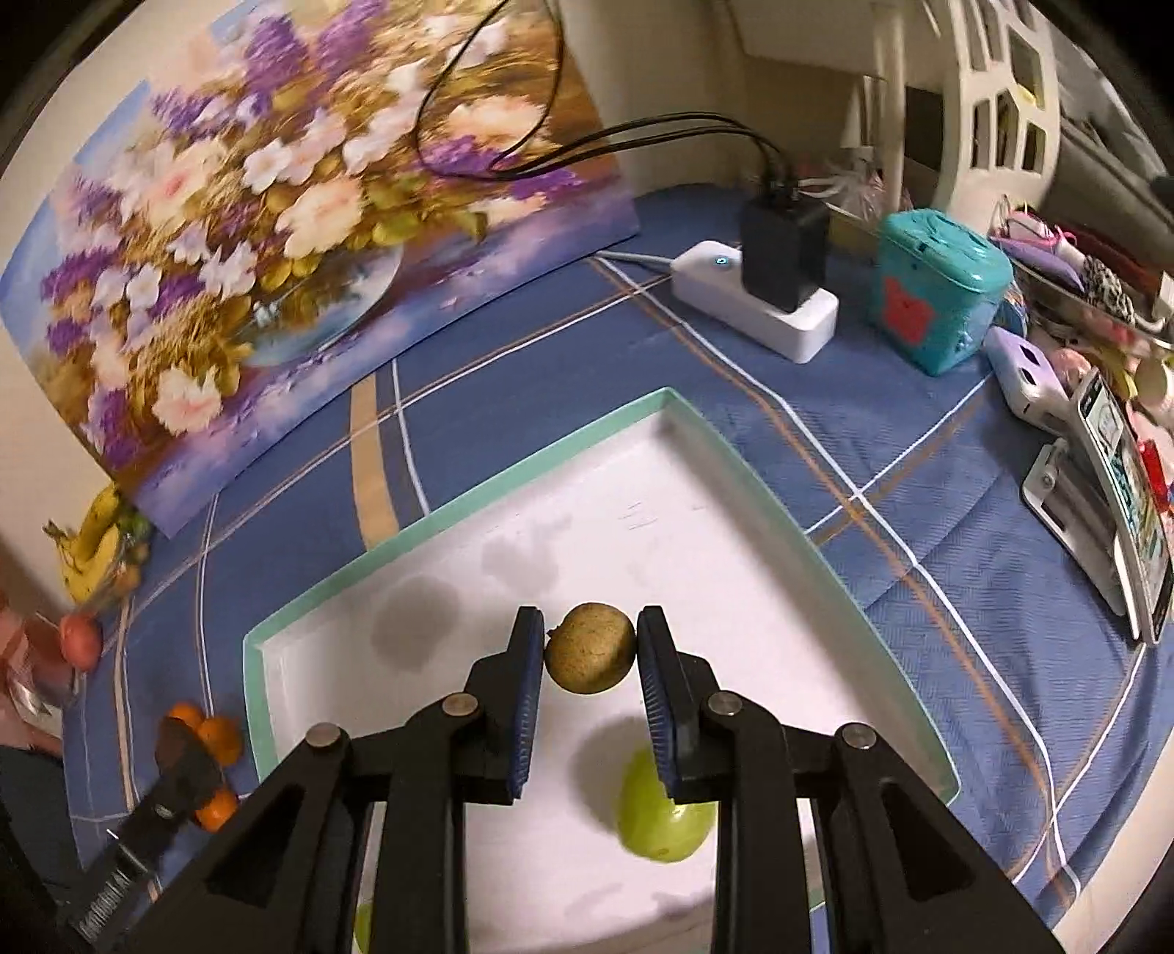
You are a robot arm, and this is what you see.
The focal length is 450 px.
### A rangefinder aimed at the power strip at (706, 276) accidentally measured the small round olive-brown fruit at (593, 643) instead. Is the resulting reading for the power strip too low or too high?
too low

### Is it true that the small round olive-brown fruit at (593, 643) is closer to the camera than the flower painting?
yes

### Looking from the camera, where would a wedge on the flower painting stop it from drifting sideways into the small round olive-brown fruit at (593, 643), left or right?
right

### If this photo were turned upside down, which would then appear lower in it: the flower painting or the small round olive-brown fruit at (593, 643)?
the flower painting

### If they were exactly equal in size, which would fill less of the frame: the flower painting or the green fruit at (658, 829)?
the flower painting

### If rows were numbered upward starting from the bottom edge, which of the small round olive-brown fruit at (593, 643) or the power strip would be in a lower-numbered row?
the small round olive-brown fruit

